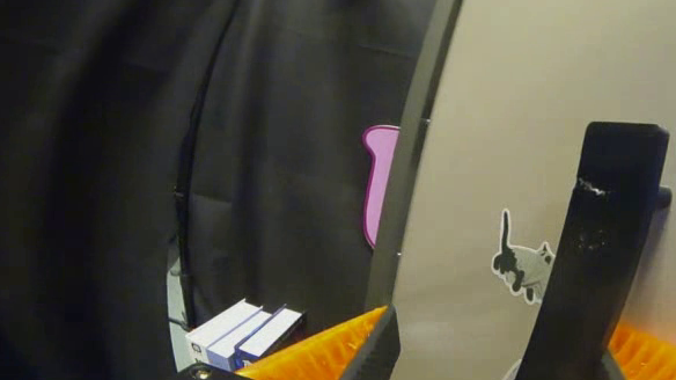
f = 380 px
the spot at pixel <285, 42> depth	60.3 cm.
the spot at pixel <329, 61> depth	60.4 cm.
the spot at pixel <328, 89> depth	61.1 cm.
the spot at pixel <318, 53> depth	60.4 cm.
the spot at pixel <417, 153> depth	26.4 cm.
the spot at pixel <348, 198> depth	63.2 cm.
